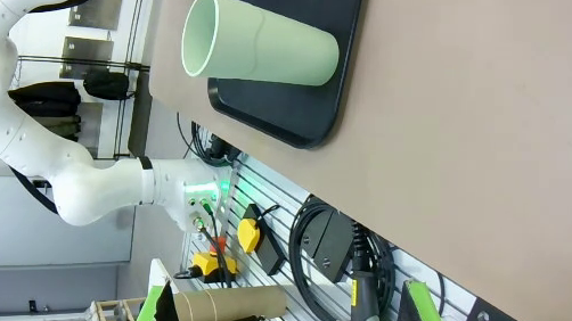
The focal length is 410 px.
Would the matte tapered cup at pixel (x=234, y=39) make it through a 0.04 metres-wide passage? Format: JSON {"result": false}
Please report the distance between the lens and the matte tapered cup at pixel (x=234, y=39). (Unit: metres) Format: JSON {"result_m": 0.366}
